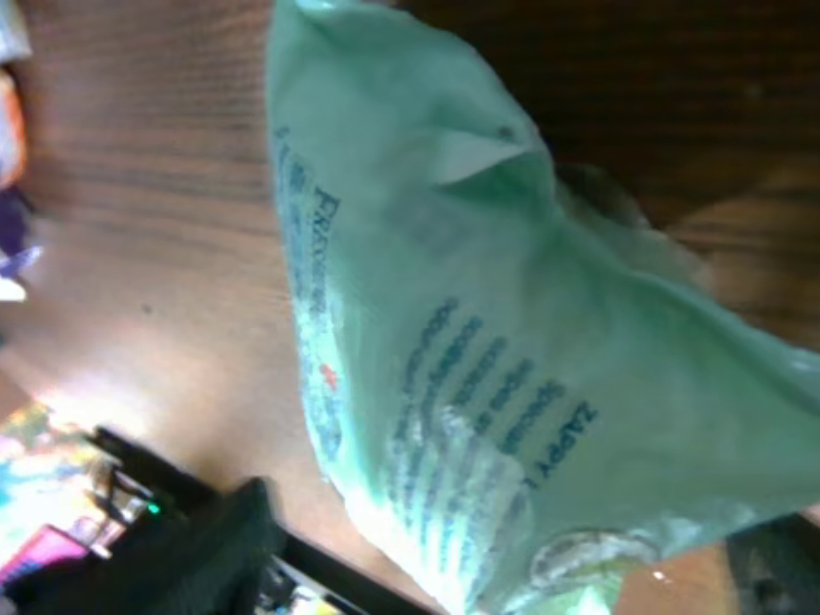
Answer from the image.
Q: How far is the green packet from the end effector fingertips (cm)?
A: 5.0
